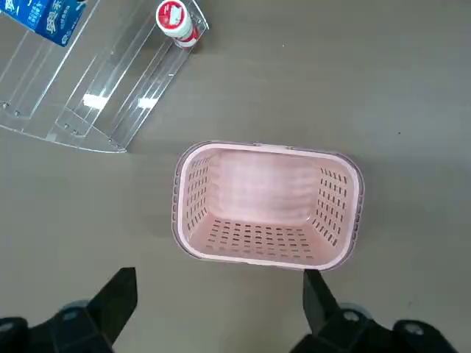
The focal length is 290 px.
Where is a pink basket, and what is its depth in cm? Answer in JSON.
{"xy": [257, 240], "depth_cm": 55.9}
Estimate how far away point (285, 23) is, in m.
0.571
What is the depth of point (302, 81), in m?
0.588
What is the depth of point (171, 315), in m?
0.688
